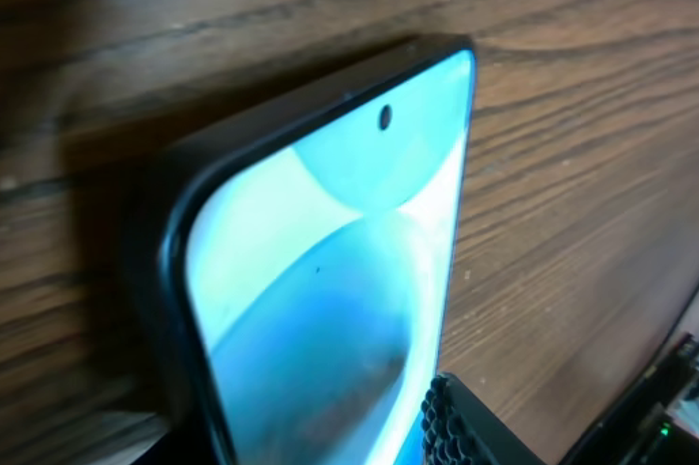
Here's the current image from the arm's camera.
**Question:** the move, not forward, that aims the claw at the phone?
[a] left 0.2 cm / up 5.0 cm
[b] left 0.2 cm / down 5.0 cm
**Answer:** a

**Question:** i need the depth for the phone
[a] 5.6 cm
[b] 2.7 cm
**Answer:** a

